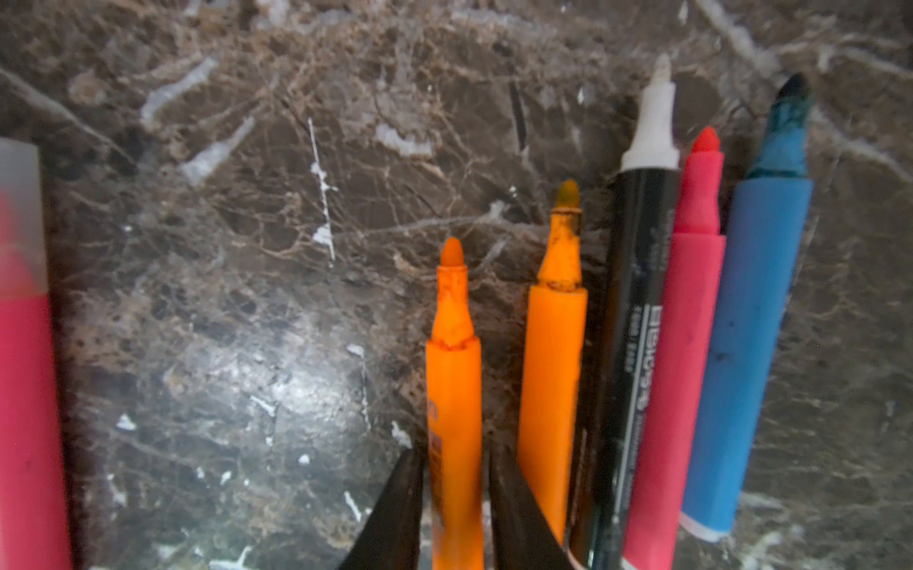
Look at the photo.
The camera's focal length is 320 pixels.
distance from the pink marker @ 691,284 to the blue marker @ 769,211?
Around 2.7 cm.
